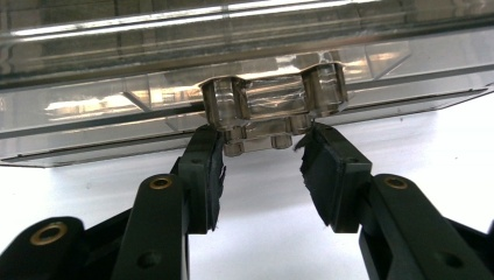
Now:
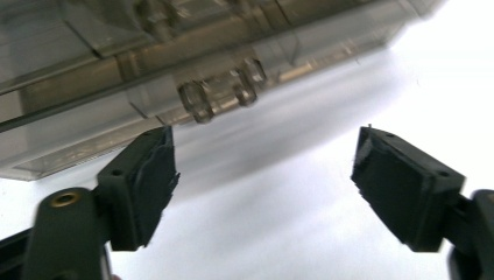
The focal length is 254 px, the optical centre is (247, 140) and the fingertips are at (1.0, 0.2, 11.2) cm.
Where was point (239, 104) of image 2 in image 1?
[271, 144]
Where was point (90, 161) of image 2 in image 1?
[107, 160]
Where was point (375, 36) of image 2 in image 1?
[432, 105]
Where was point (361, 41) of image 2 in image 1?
[413, 108]
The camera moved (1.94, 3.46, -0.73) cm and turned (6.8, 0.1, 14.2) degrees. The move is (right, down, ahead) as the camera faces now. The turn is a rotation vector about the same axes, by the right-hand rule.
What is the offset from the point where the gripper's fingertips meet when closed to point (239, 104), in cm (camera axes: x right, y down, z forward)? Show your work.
In image 1: (271, 144)
Lens distortion: small
Without the rotation = (271, 144) rotated by (-6.8, -0.1, -14.2) degrees = (275, 168)
Disparity in y = 168 − 104 = 64 px
Pixels from centre = 168 − 140 = 28 px
Depth = (focal length × move down − pixels from centre × move ahead) / disparity = (254 × 3.46 − 28 × (-0.73)) / 64 = (878.84 − (-20.44)) / 64 = 899.28 / 64 = 14.1 cm
Right of the camera = (x − centre x) × depth / focal length = (239 − 247) × 14.1 / 254 = -0.4 cm
Down from the camera = (y − centre y) × depth / focal length = (104 − 140) × 14.1 / 254 = -2.0 cm
Offset = (right, down, depth) − fingertips = (-0.4, -2.0, 14.1) − (1.0, 0.2, 11.2) = (-1.4, -2.2, 2.9) cm
Is that point where the fingertips would close? no
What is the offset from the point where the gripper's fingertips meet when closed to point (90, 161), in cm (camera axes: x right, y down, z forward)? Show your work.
In image 1: (107, 160)
Lens distortion: small
Without the rotation = (107, 160) rotated by (-6.8, -0.1, -14.2) degrees = (116, 225)
Disparity in y = 225 − 161 = 64 px
Pixels from centre = 225 − 140 = 85 px
Depth = (focal length × move down − pixels from centre × move ahead) / disparity = (254 × 3.46 − 85 × (-0.73)) / 64 = (878.84 − (-62.05)) / 64 = 940.89 / 64 = 14.7 cm
Right of the camera = (x − centre x) × depth / focal length = (90 − 247) × 14.7 / 254 = -9.1 cm
Down from the camera = (y − centre y) × depth / focal length = (161 − 140) × 14.7 / 254 = 1.2 cm
Offset = (right, down, depth) − fingertips = (-9.1, 1.2, 14.7) − (1.0, 0.2, 11.2) = (-10.1, 1.0, 3.5) cm
Is that point where the fingertips would close? no
